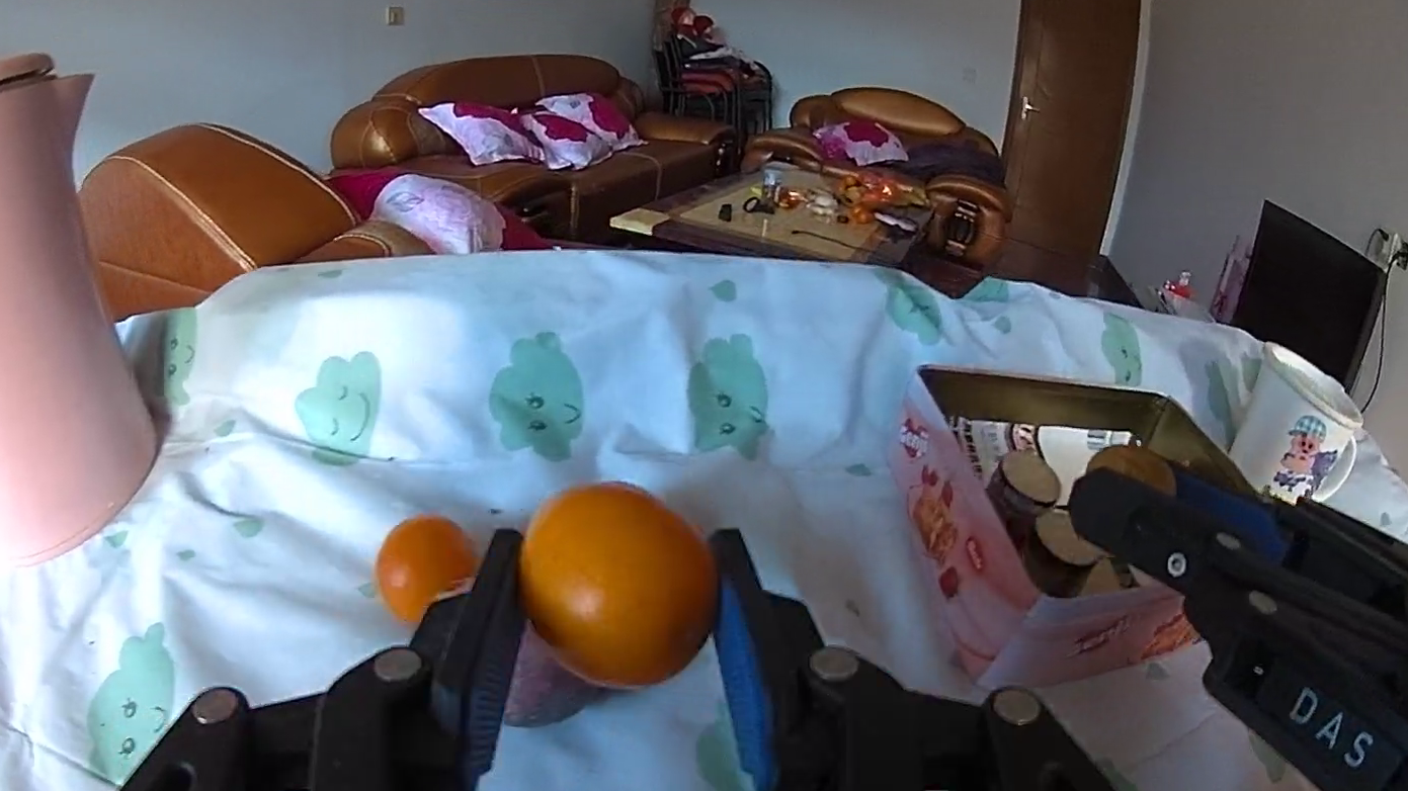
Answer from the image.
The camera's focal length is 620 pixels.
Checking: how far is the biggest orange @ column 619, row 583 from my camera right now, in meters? 0.10m.
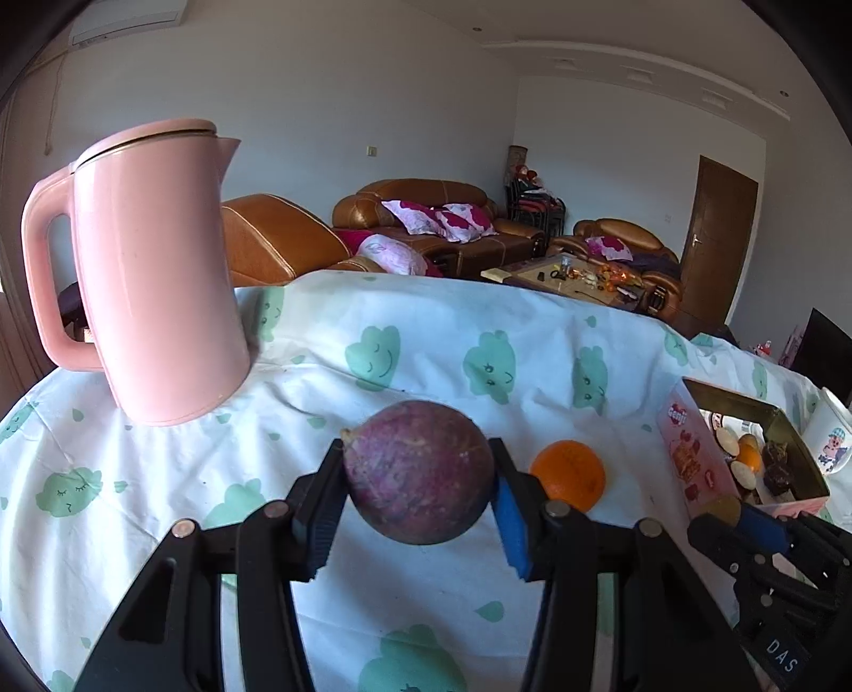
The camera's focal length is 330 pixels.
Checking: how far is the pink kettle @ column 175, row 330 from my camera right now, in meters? 0.18m.
